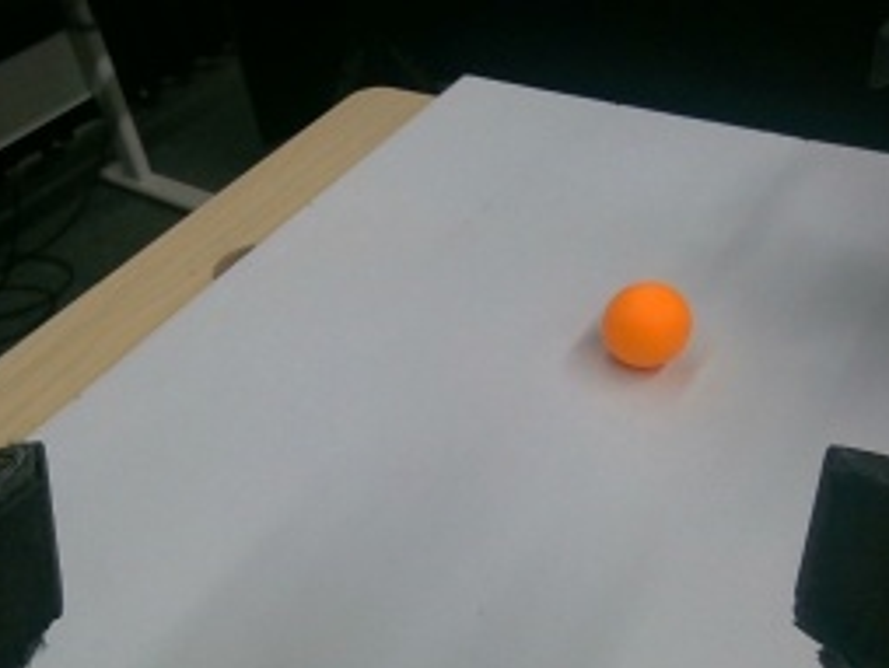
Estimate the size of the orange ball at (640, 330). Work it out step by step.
True size ≈ 3.9 cm
Endpoints: (616, 356), (677, 294)
Size in the image = sqrt((677 - 616)^2 + (356 - 294)^2) = 87 px
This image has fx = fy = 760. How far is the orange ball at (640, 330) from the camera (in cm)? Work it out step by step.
Distance = focal length * true size / size in the image = 760 * 3.9 / 87 = 34.1 cm
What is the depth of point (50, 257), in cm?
171.6
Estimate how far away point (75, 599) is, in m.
0.325
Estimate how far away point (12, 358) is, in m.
0.470
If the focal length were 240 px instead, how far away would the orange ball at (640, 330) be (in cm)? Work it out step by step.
Distance = focal length * true size / size in the image = 240 * 3.9 / 87 = 10.8 cm
